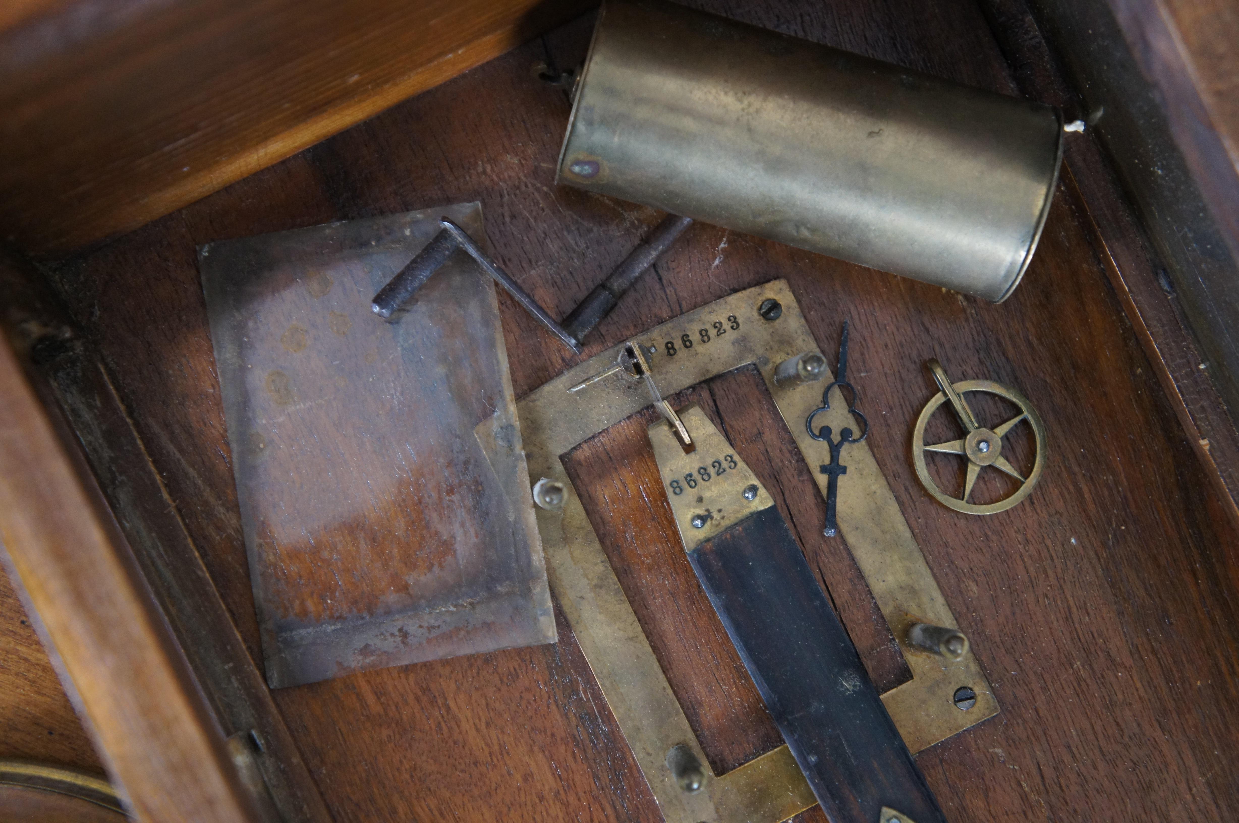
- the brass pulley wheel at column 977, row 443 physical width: 4 centimeters
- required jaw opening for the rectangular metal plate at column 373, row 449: 7 centimeters
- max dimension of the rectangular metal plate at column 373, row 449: 11 centimeters
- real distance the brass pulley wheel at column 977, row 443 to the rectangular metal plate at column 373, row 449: 16 centimeters
